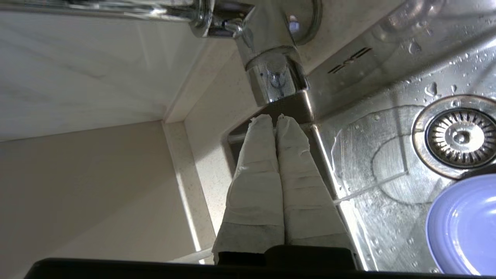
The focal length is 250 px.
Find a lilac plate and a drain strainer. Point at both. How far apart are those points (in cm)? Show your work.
Lilac plate: pixel (460, 223), depth ≈ 34.5 cm
Drain strainer: pixel (453, 134), depth ≈ 33.7 cm
Offset in the image plane ≈ 12.5 cm
Depth offset = 34.5 - 33.7 = 0.8 cm
Total distance = √(offset in the image plane² + depth offset²) = √(12.5² + 0.8²) = 12.5 cm
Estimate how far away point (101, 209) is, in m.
0.475
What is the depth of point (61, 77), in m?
0.322
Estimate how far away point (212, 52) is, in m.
0.344
